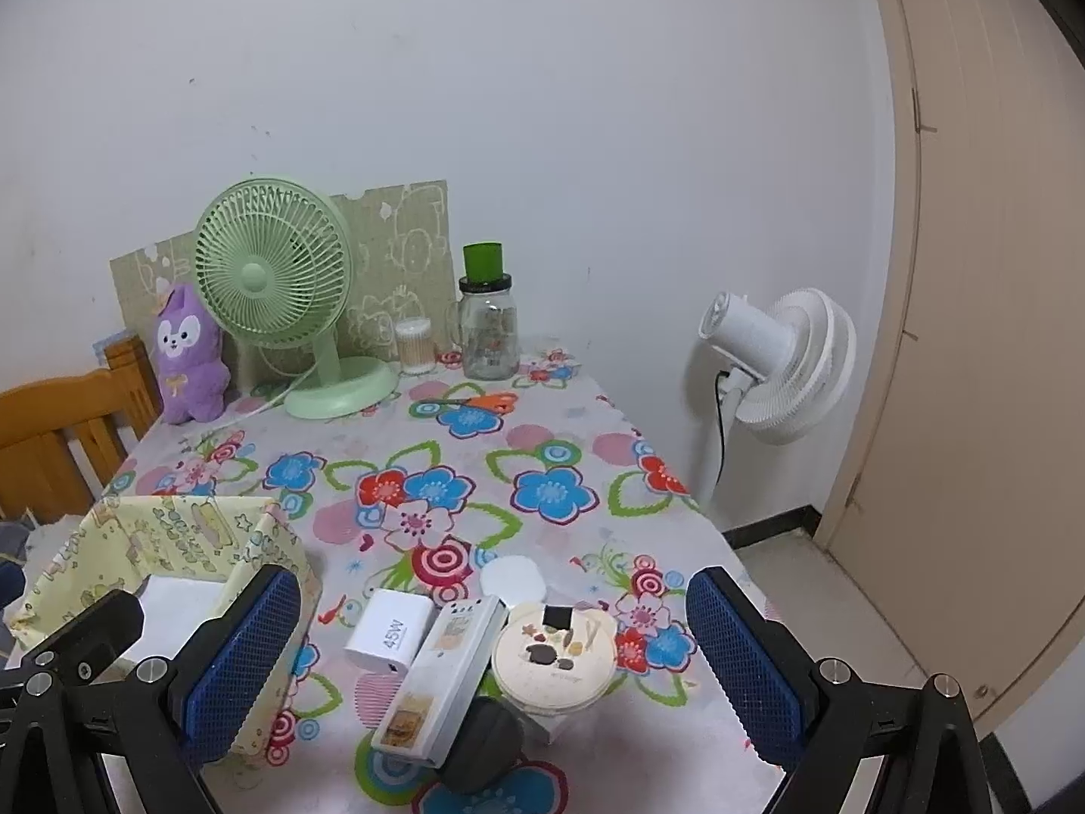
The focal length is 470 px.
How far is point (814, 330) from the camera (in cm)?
60.6
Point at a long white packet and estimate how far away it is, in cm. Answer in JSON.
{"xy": [439, 676], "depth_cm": 24.6}
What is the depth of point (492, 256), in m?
0.574
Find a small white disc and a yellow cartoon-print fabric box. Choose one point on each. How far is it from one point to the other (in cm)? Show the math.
Small white disc: at (513, 579), depth ≈ 32.5 cm
Yellow cartoon-print fabric box: at (194, 525), depth ≈ 30.2 cm
Gap in the image plane ≈ 24.7 cm
Depth gap = 32.5 - 30.2 = 2.3 cm
Total distance = √(gap in the image plane² + depth gap²) = √(24.7² + 2.3²) = 24.8 cm
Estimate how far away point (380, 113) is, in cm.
55.5
